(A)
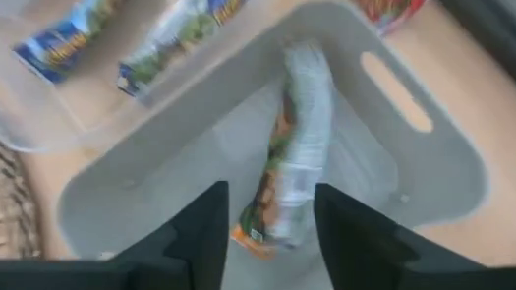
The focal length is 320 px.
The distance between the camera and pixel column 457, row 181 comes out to 17.0 centimetres.
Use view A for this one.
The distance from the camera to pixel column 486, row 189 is 15.6 centimetres.
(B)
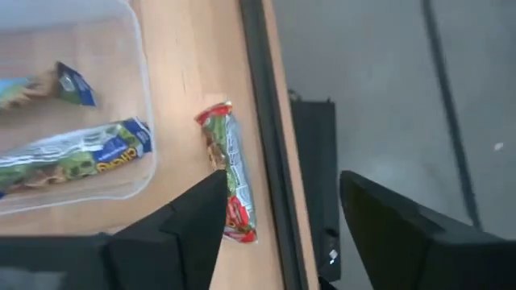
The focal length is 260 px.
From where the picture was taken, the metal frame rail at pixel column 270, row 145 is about 25.1 centimetres away.
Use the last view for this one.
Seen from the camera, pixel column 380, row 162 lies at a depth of 122.7 centimetres.
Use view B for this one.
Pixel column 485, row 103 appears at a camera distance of 141.3 centimetres.
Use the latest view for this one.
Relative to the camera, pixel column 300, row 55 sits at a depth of 118.3 centimetres.
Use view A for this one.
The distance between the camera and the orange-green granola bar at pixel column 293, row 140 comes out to 21.5 centimetres.
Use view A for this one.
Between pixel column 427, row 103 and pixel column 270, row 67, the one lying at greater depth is pixel column 270, row 67.
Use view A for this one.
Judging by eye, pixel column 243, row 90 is 21.8 centimetres from the camera.
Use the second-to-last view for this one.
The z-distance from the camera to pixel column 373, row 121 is 21.6 centimetres.
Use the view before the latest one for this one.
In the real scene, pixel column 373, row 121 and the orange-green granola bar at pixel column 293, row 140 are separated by 5.5 centimetres, point to point.
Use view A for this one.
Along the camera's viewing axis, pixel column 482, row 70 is 24.0 centimetres out.
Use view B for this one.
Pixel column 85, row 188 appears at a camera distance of 22.4 centimetres.
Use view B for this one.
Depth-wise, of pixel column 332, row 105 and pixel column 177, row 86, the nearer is pixel column 177, row 86.
